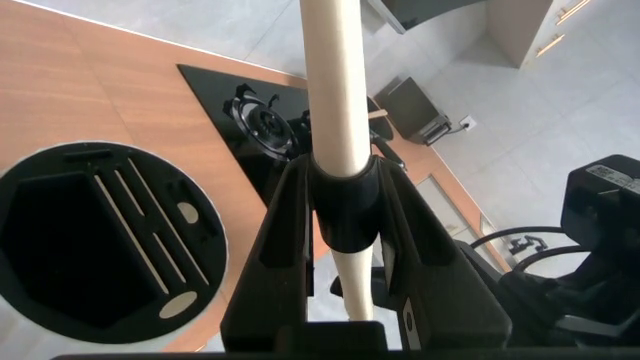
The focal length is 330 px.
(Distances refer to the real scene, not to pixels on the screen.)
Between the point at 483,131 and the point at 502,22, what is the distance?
0.60m

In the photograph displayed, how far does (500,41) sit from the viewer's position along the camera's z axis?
168.0cm

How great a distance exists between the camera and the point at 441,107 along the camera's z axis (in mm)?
1944

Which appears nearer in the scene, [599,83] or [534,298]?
[534,298]

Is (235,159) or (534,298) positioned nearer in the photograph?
(534,298)

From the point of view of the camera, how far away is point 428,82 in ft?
6.40

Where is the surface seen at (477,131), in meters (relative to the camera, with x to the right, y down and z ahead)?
(0.907, -0.301, 1.877)

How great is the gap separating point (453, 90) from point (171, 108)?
1725 millimetres

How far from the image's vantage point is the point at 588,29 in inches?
62.54

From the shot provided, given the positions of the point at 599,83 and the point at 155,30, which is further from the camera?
the point at 599,83

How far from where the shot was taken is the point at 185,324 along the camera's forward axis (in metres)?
0.20

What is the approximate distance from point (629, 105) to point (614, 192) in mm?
2002

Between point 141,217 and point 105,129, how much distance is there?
34.9cm

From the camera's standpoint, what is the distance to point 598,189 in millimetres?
148

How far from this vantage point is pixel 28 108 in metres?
0.42

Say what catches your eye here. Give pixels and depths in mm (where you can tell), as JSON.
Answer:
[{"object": "black hob", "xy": [250, 119], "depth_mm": 707}, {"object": "black band", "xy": [344, 225]}, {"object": "desk", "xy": [100, 81], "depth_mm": 522}, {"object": "cream kitchen utensil", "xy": [330, 81]}]

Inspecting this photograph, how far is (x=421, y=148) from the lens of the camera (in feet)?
5.93

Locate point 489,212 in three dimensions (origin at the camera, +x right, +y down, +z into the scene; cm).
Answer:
(99.0, 16.9, 190.2)
